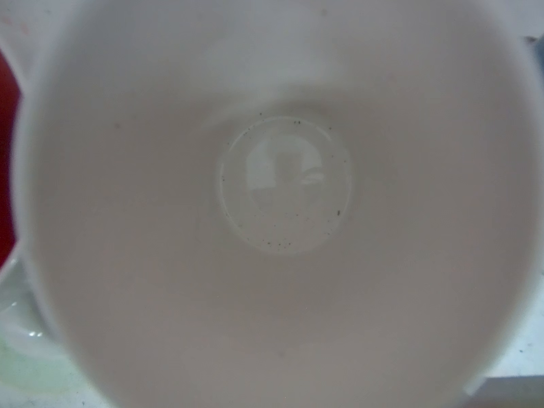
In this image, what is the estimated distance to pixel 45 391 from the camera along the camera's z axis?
0.559 feet

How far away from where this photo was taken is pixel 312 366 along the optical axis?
8.3 centimetres

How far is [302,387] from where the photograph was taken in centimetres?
6.1

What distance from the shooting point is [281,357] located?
0.07 meters

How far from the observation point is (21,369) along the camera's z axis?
17.1cm

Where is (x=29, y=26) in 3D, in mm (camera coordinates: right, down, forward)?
(-162, -111, 155)

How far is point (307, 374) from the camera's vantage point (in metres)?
0.08

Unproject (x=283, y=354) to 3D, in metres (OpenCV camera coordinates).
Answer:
(0.004, 0.043, 0.072)

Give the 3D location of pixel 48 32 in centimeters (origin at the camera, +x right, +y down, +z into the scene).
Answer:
(-14.9, -10.7, 15.4)

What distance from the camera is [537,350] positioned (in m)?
0.13

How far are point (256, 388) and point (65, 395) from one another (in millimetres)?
193

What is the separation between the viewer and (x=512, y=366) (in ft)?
0.43

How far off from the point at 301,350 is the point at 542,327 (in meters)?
0.15

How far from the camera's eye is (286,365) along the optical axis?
0.222 feet
